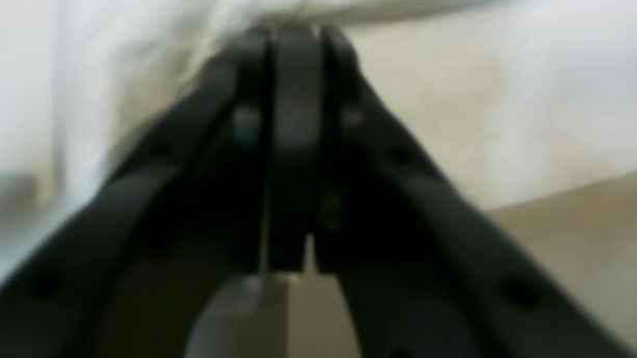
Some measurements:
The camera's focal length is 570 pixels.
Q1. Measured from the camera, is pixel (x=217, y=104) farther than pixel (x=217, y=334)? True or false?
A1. False

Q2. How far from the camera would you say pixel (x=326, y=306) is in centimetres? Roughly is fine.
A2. I'd estimate 13 cm.

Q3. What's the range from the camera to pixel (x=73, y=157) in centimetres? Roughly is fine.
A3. Estimated at 12 cm.

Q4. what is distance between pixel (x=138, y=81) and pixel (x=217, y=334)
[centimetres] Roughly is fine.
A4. Roughly 6 cm in a straight line.

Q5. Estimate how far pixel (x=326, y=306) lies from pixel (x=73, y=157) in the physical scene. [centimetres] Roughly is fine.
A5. About 6 cm apart.

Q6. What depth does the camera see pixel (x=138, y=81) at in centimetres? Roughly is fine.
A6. I'd estimate 11 cm.

